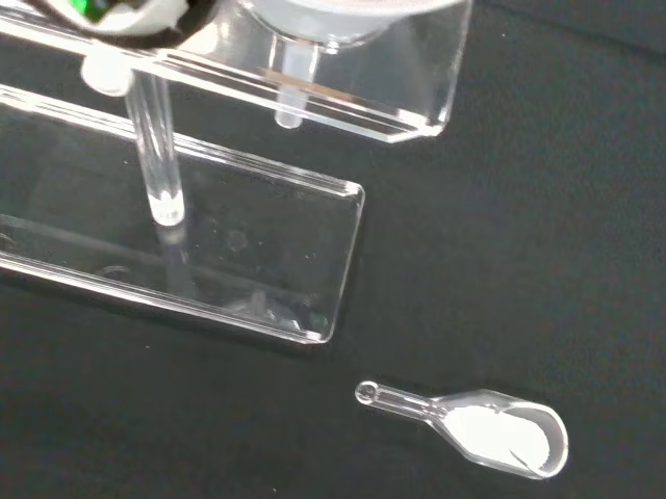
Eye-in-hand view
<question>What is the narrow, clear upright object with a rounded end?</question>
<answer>It is a clear test tube.</answer>
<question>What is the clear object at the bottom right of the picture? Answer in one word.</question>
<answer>Scoop</answer>
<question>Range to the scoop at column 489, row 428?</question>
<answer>Approximately 32 centimetres</answer>
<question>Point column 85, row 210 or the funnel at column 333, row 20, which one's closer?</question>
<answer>The funnel at column 333, row 20</answer>
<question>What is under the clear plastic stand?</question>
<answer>A black surface</answer>
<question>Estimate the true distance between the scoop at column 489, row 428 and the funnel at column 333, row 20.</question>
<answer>Approximately 24 centimetres</answer>
